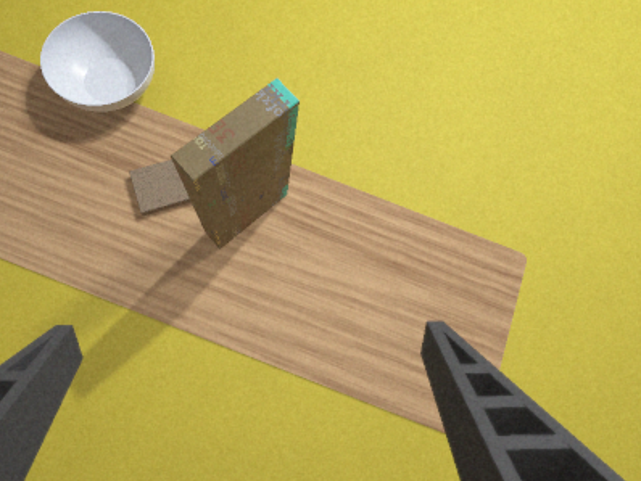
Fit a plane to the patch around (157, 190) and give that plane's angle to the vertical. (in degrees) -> 90
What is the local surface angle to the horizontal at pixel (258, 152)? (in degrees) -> 90
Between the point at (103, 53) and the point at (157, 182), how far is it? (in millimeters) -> 167
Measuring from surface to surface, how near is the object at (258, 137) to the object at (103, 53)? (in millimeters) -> 145
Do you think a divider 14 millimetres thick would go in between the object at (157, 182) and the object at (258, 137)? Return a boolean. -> True
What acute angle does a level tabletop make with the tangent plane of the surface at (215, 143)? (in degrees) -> 0
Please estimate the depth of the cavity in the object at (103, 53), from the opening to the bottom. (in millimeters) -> 38
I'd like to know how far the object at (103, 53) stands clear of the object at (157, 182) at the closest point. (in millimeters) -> 63
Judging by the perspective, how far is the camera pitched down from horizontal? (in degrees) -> 73
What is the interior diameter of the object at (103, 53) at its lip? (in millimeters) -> 107
